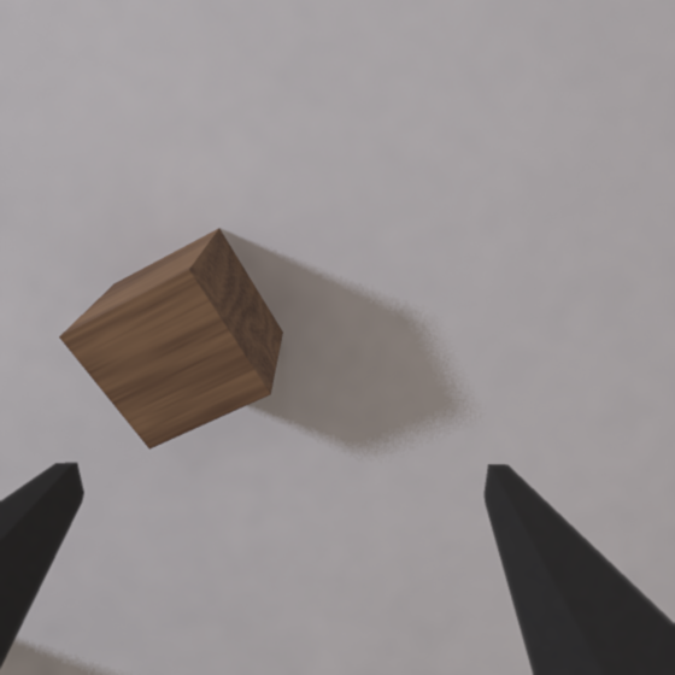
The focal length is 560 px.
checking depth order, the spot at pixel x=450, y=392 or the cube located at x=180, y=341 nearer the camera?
cube located at x=180, y=341
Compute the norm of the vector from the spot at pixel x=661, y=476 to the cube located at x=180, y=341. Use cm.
27.4
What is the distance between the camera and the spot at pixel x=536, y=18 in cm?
21.7
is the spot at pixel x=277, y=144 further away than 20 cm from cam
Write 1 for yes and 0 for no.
1
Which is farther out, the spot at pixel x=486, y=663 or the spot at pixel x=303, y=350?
spot at pixel x=486, y=663
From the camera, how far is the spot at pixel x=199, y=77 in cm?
22.5
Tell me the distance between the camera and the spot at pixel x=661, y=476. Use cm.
31.4
